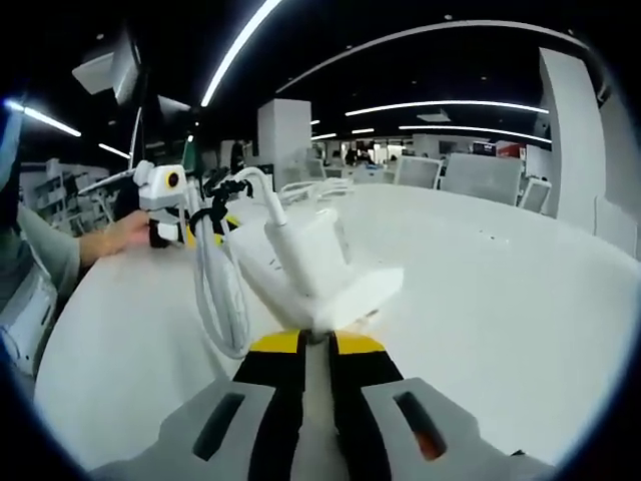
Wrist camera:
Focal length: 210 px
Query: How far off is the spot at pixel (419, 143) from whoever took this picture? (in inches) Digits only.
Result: 170.4
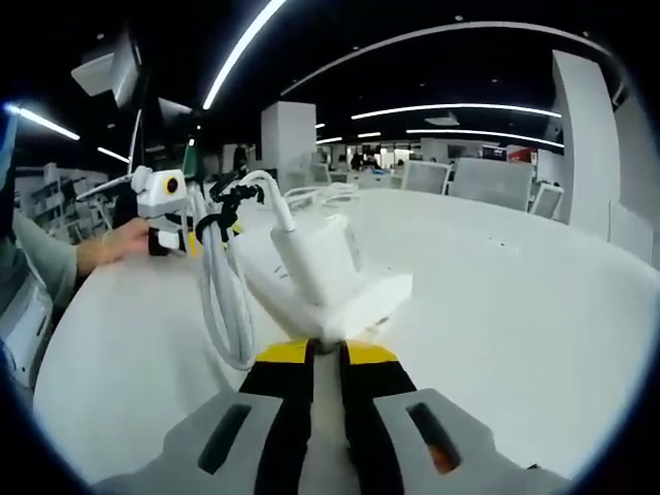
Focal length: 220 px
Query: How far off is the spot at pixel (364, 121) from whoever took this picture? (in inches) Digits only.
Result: 180.2
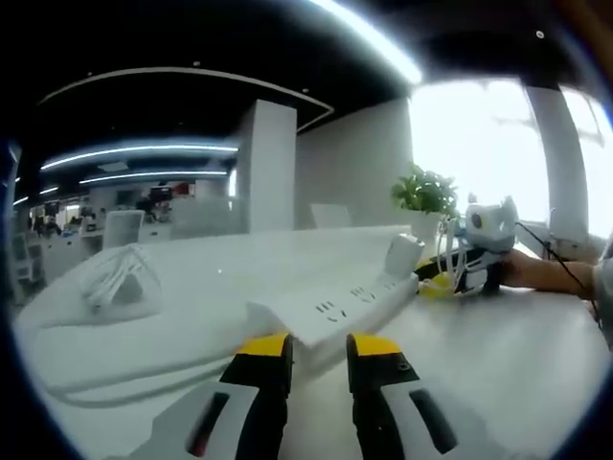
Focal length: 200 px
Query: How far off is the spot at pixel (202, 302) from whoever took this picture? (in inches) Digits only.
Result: 7.7
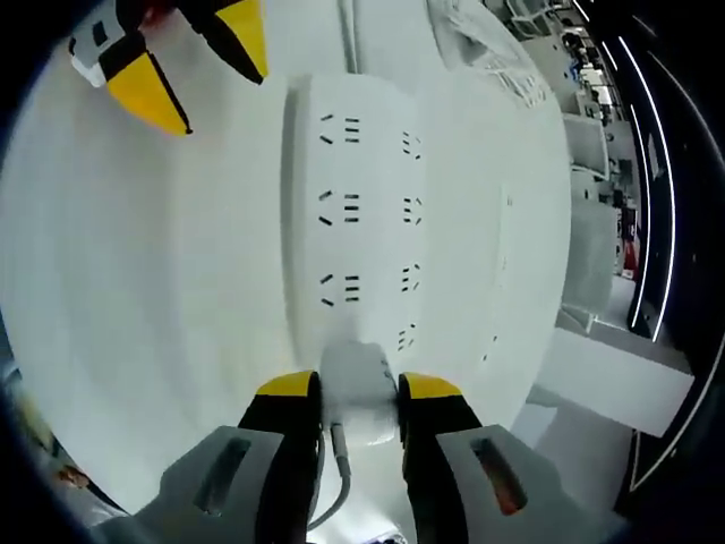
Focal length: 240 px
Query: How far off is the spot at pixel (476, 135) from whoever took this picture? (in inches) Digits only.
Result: 8.6
